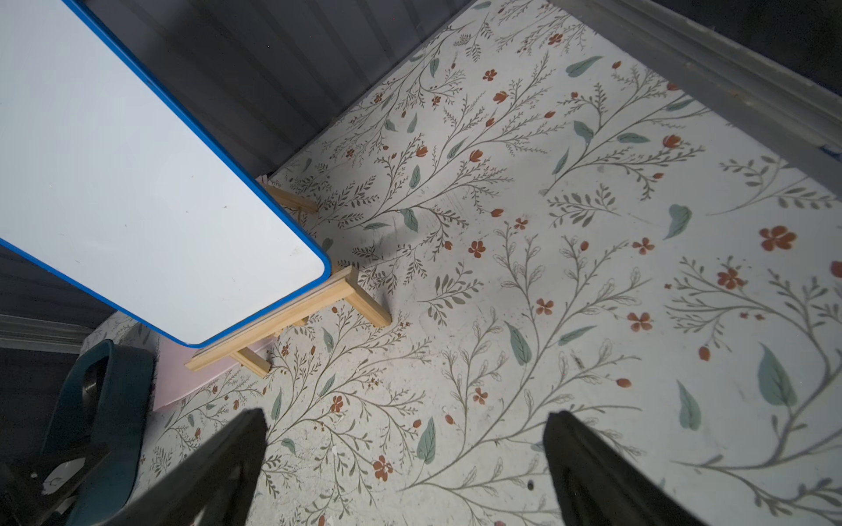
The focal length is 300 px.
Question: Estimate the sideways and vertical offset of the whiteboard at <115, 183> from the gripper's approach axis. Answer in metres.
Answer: The gripper should go 0.205 metres left and 0.040 metres up.

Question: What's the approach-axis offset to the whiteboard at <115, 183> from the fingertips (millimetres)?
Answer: 140 millimetres in the pointing direction.

